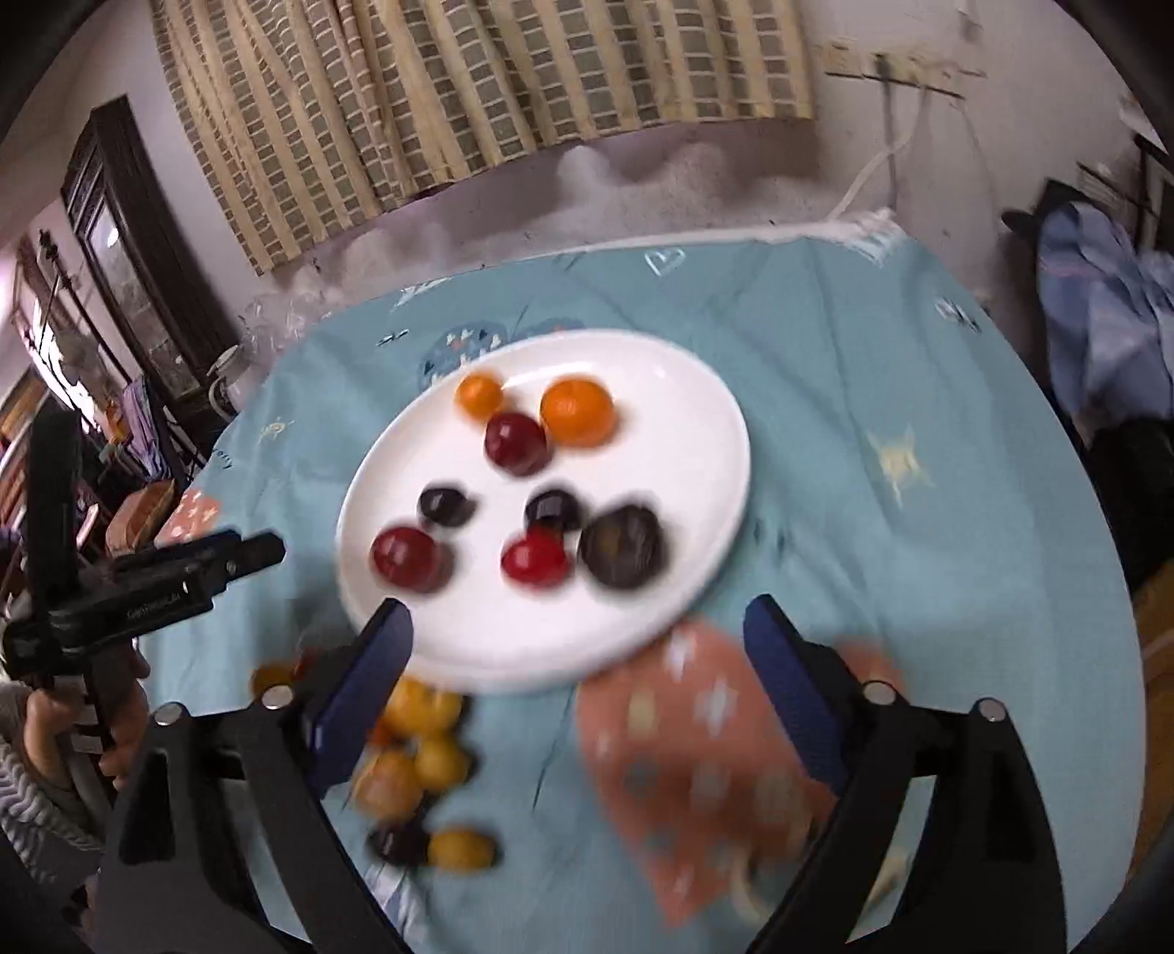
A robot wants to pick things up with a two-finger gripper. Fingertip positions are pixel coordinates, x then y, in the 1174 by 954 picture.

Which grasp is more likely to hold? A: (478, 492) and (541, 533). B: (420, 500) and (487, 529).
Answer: B

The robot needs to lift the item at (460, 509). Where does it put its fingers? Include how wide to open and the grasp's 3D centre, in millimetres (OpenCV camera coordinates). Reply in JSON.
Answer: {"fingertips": [[409, 509], [498, 521]], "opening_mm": 73, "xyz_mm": [-82, 22, 276]}

